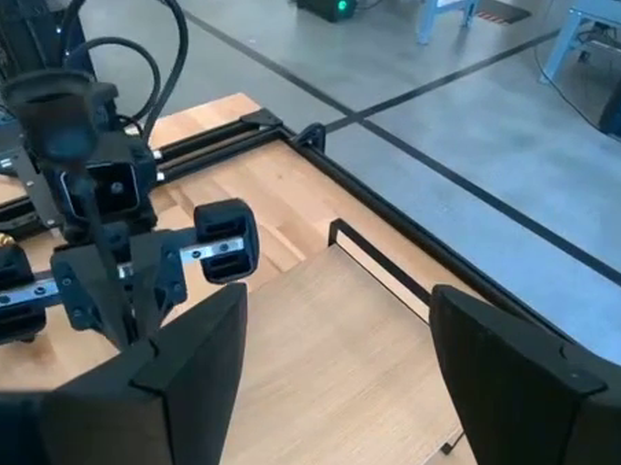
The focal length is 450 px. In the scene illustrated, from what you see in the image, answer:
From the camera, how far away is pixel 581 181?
2.220 meters

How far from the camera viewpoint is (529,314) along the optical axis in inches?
22.13

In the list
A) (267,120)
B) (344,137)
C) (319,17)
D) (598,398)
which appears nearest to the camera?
(598,398)

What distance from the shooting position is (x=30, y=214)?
642 millimetres

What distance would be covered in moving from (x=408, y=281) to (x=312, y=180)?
0.410 m

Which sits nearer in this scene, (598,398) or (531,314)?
(598,398)

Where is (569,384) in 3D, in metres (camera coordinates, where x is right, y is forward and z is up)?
(0.036, 0.061, -0.021)

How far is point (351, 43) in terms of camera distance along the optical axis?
329.0 centimetres

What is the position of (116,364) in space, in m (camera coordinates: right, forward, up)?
(-0.029, 0.066, -0.020)

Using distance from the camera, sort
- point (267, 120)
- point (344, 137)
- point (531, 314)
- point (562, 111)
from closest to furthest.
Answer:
point (531, 314) < point (267, 120) < point (344, 137) < point (562, 111)

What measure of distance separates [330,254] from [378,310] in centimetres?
7.8

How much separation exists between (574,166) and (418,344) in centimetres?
235.9

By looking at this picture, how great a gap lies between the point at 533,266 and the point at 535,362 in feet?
6.382

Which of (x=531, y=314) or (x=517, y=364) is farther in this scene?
(x=531, y=314)

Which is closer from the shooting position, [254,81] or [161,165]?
[161,165]

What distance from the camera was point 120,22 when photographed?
10.760 feet

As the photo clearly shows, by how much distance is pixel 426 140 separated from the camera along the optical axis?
2420 mm

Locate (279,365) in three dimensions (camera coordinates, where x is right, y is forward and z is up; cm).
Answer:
(-2.5, 35.9, -10.7)

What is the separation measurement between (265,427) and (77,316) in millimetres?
152

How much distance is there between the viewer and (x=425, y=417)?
1.098 feet

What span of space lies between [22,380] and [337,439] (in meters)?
0.378

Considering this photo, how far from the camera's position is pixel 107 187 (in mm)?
295

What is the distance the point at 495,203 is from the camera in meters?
2.068
